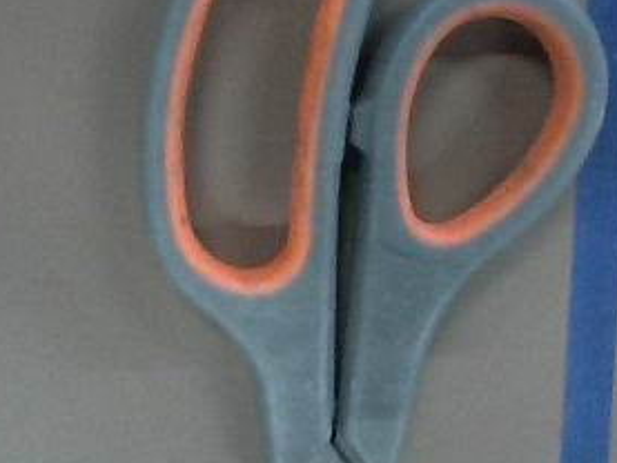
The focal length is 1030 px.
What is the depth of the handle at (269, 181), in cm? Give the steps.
Physical size ≈ 3.3 cm
Endpoints: (146, 169), (337, 188)
Size in the image = √((337 - 146)² + (188 - 169)²) = 192 px
Depth = focal length · physical size / size in the image = 1030 · 3.3 / 192 = 17.7 cm
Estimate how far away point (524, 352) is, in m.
0.193
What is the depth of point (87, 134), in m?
0.176
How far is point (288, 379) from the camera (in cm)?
17.8
